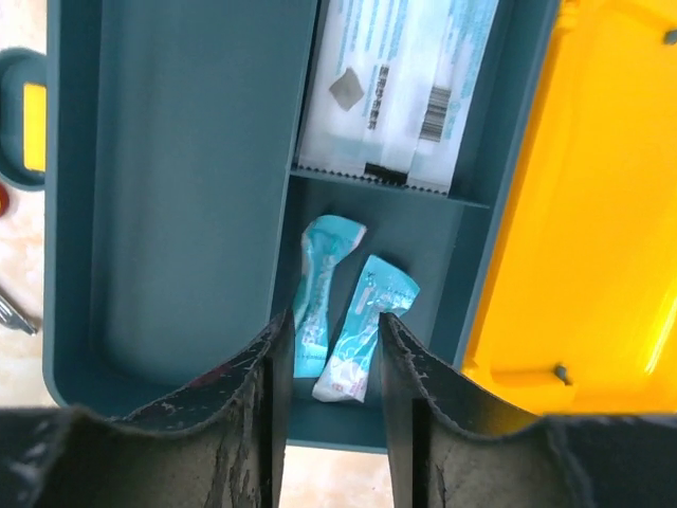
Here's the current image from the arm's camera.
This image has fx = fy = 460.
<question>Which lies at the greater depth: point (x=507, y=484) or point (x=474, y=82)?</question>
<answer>point (x=474, y=82)</answer>
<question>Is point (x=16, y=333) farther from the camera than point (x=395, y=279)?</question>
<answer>yes</answer>
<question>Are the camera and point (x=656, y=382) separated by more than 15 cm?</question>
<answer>yes</answer>
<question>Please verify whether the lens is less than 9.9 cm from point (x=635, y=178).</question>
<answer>no</answer>
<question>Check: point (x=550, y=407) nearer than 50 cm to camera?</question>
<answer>yes</answer>
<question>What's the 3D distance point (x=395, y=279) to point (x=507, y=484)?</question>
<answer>14 cm</answer>
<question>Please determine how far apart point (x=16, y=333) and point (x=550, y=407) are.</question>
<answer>33 cm</answer>
